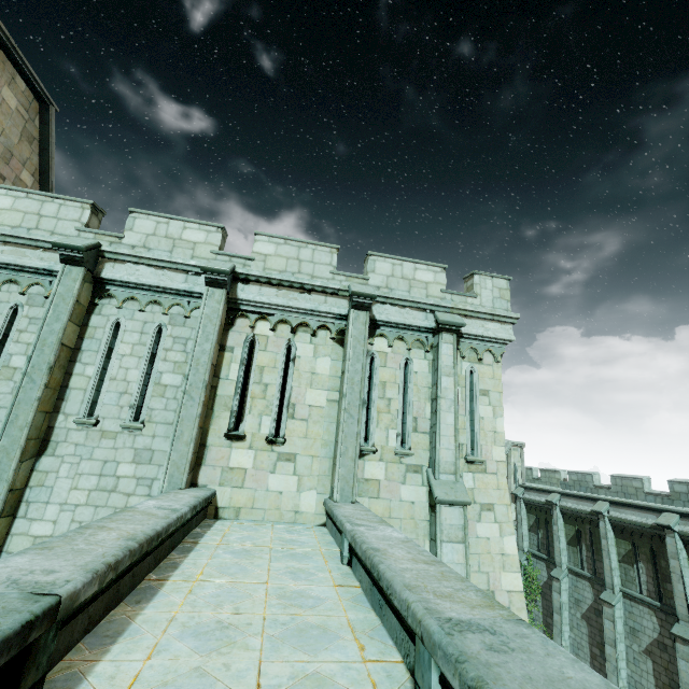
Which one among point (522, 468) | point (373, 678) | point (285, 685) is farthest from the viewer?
point (522, 468)

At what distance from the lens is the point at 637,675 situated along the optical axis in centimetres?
1708

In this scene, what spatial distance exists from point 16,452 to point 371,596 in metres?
7.39

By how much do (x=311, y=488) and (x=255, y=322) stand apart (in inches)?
171

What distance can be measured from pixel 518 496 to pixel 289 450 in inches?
1013

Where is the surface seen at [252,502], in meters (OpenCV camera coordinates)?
(-2.08, 3.56, 7.77)

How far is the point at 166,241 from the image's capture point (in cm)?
894

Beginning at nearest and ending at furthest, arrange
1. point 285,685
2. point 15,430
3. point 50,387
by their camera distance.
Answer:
point 285,685, point 15,430, point 50,387

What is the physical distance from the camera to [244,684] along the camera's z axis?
2453 mm

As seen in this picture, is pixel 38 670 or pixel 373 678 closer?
pixel 38 670

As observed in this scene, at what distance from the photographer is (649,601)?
1719cm

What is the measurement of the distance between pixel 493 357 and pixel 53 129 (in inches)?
739

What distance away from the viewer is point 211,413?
26.9 ft

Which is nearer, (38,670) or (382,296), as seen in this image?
(38,670)

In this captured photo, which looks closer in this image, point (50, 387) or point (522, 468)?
point (50, 387)

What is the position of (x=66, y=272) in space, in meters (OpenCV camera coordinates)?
(-6.43, -1.65, 7.96)

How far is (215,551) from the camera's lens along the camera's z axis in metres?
5.33

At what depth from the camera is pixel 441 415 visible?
886 cm

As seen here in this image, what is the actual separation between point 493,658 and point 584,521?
84.8ft

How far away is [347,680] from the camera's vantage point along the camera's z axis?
262cm

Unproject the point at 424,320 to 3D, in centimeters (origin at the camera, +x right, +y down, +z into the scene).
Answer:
(224, -68, 964)

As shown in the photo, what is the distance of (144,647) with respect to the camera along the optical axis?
279cm

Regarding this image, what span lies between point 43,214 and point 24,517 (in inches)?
275
